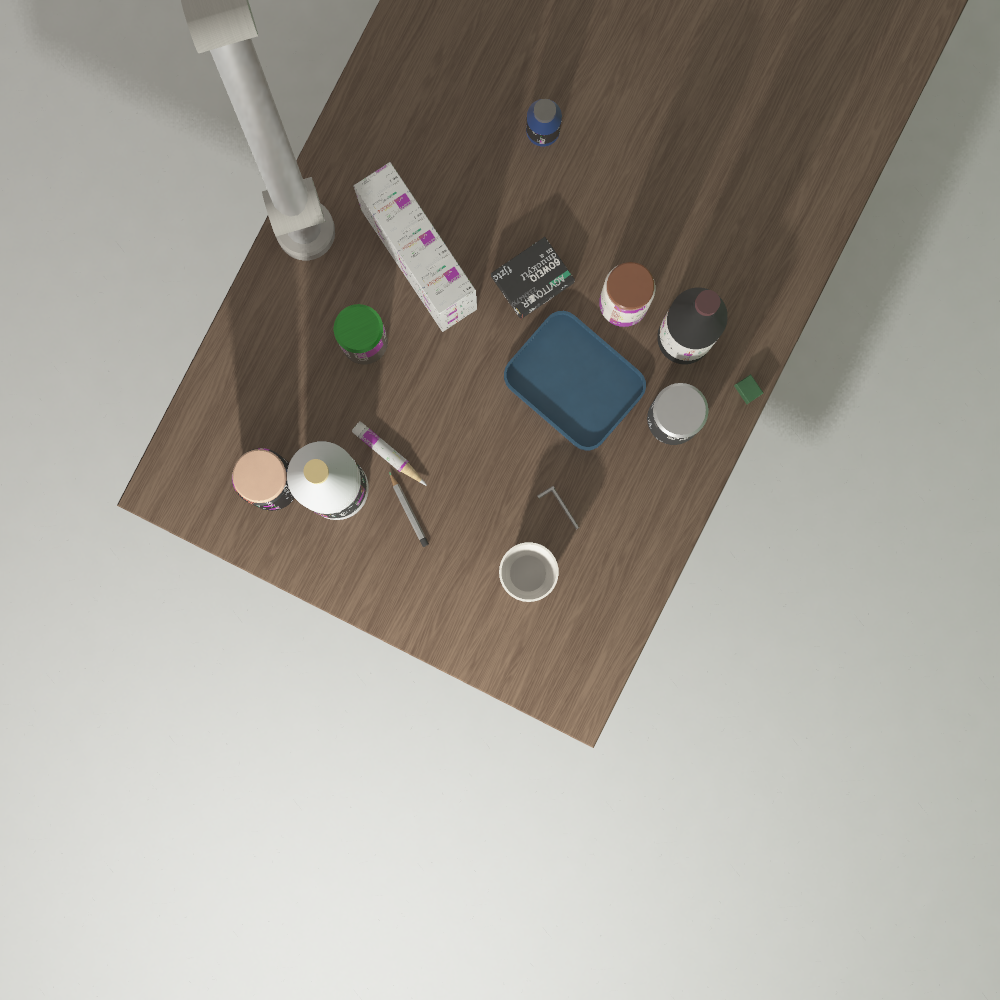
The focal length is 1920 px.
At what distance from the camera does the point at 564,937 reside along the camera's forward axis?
10.555ft

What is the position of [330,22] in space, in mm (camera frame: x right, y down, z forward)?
(-293, -826, 3313)

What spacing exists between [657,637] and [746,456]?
344 mm

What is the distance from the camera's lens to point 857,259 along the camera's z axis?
3.289 meters

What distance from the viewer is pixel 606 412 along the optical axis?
2.662 meters

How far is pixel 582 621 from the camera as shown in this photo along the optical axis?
264.7 centimetres

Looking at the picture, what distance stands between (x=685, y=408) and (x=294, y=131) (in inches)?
42.79

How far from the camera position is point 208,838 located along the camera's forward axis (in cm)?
322.7

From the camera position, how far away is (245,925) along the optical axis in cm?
321.8

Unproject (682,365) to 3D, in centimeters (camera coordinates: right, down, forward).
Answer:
(25.4, -18.7, 266.9)

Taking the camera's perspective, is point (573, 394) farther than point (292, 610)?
No

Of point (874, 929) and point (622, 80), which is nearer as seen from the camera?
point (622, 80)

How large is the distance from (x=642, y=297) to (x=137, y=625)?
3.865 feet

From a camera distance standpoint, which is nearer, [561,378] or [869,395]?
[561,378]

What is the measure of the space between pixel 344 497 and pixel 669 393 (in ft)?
1.528

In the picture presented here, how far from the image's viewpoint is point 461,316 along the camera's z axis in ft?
8.682

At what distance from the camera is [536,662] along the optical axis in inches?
104.08
